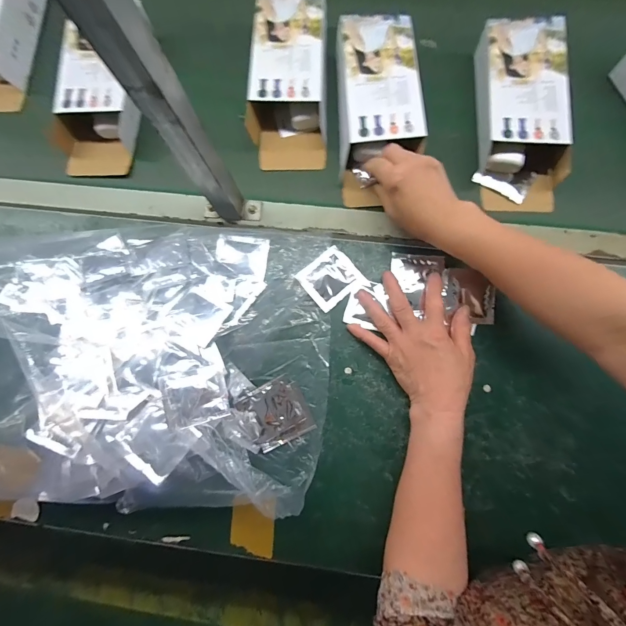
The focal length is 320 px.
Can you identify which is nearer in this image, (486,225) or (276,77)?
(486,225)

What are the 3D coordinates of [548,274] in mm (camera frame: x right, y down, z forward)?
(232, -38, 303)

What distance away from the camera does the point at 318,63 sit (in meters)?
0.424

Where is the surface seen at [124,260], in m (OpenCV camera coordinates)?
(-0.245, -0.068, 0.419)

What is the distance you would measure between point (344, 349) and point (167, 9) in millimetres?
644

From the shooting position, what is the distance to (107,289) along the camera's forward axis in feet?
1.336

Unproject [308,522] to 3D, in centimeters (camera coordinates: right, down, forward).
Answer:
(-0.5, 24.2, 36.8)

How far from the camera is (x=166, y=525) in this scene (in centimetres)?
38.4

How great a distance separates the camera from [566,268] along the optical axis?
0.295 m

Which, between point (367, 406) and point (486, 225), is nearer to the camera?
point (486, 225)

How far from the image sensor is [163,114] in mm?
270

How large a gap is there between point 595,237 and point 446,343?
0.891 feet

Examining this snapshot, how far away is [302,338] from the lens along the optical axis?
41.4 cm

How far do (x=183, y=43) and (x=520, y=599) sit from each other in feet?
2.938

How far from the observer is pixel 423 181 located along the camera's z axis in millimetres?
350

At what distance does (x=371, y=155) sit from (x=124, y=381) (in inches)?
16.26

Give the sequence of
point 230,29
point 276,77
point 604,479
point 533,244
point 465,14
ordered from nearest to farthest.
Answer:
point 533,244 < point 604,479 < point 276,77 < point 465,14 < point 230,29

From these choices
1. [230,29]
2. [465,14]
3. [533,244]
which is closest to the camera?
[533,244]

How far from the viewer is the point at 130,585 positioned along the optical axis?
40.04 inches

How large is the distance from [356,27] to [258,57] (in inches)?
5.56

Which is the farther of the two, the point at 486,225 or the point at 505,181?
the point at 505,181

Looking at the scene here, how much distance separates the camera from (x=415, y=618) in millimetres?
280

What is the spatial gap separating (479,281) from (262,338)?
29.0 cm
